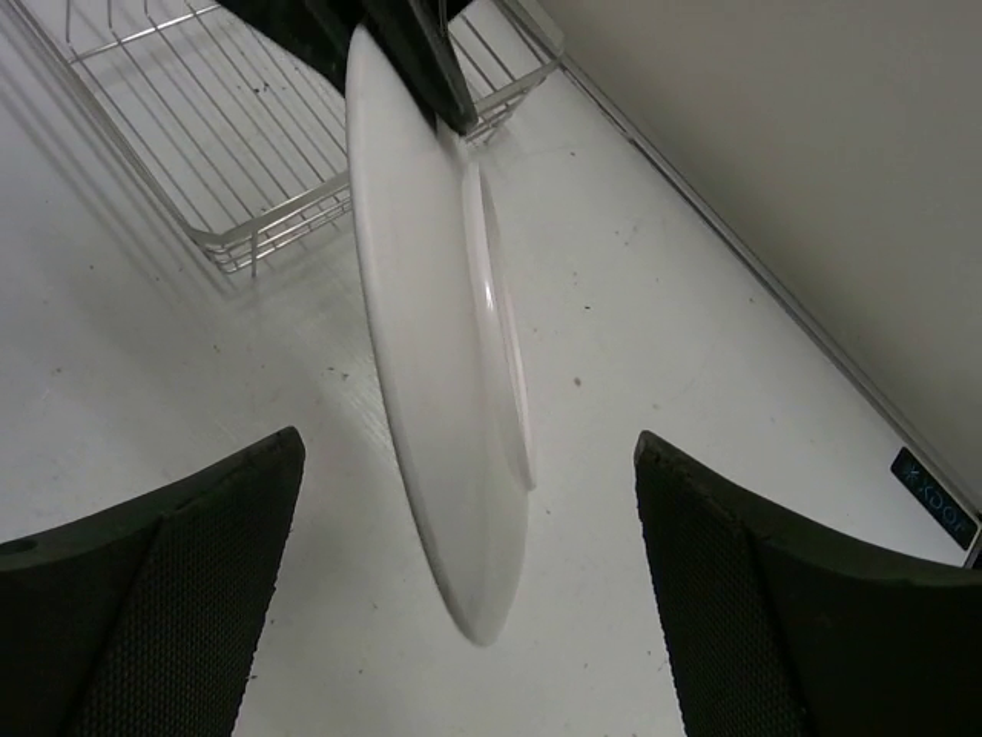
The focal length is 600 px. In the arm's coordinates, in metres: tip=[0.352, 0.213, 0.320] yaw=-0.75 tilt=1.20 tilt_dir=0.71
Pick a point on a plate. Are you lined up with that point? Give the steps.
Plate: at (448, 360)
Spot straight below the gripper: (465, 444)
Error right in the picture ≈ -0.012 m
Error up in the picture ≈ 0.010 m
Picture right, in the arm's axes = (cos(yaw), sin(yaw)) = (cos(-0.75), sin(-0.75)) = (0.732, -0.682)
Picture up, in the arm's axes = (-sin(yaw), cos(yaw)) = (0.682, 0.732)
Move = error right · picture right + error up · picture up = -0.012 · (0.732, -0.682) + 0.010 · (0.682, 0.732) = (-0.002, 0.016) m
New position = tip + move = (0.352, 0.213) + (-0.002, 0.016) = (0.350, 0.229) m
Length of the move = √((-0.002)² + 0.016²) = 0.016 m
Lined up (within 0.02 m)? 0.016 < 0.02, so yes
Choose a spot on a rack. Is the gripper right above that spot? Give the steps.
Rack: at (226, 126)
Spot straight below the gripper: (465, 444)
Error right in the picture ≈ -0.130 m
Error up in the picture ≈ 0.299 m
Picture right, in the arm's axes = (cos(yaw), sin(yaw)) = (cos(-0.75), sin(-0.75)) = (0.732, -0.682)
Picture up, in the arm's axes = (-sin(yaw), cos(yaw)) = (0.682, 0.732)
Move = error right · picture right + error up · picture up = -0.130 · (0.732, -0.682) + 0.299 · (0.682, 0.732) = (0.109, 0.308) m
New position = tip + move = (0.352, 0.213) + (0.109, 0.308) = (0.461, 0.521) m
Length of the move = √(0.109² + 0.308²) = 0.327 m
Lined up (within 0.02 m)? 0.327 ≥ 0.02, so no
